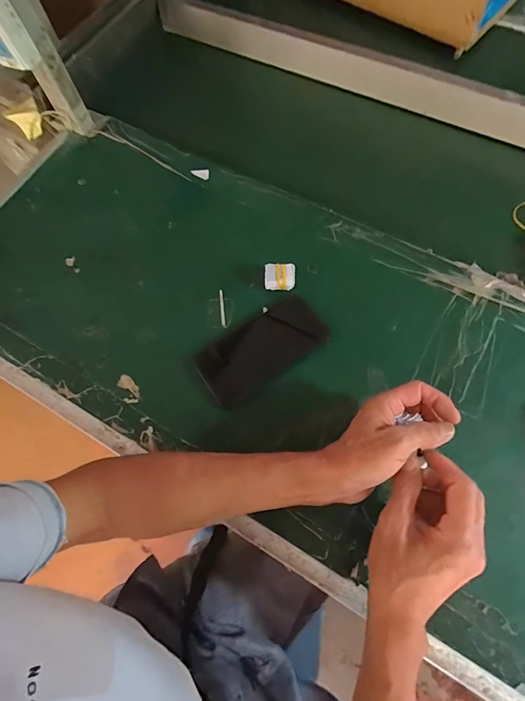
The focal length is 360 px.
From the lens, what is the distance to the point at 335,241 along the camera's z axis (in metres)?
0.490

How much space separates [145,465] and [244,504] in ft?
0.332

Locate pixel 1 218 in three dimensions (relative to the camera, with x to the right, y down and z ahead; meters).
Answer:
(-0.374, -0.189, 0.517)

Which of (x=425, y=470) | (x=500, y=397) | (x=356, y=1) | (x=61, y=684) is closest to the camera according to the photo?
(x=61, y=684)

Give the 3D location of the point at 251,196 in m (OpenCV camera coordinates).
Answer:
(-0.016, -0.228, 0.533)

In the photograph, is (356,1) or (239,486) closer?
(239,486)

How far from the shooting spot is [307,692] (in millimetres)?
487

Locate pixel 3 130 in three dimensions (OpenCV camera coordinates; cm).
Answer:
(-42.4, -36.0, 59.1)

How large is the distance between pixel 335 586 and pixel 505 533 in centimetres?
18.1

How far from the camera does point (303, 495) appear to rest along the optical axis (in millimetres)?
328

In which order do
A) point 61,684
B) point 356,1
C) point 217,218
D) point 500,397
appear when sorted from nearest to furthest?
1. point 61,684
2. point 500,397
3. point 217,218
4. point 356,1

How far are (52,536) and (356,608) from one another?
28.3cm

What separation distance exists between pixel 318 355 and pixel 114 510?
0.881 feet

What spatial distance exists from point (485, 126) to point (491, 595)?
1.920ft

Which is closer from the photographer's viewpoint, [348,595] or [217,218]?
[348,595]

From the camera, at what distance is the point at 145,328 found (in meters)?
0.469

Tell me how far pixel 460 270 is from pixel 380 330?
0.138m

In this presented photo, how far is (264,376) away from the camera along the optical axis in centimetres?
43.5

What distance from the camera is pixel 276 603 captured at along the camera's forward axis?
0.484 metres

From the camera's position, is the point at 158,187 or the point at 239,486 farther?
the point at 158,187

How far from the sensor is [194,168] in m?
0.535

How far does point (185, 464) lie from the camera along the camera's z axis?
345mm

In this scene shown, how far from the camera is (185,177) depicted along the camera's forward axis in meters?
0.539
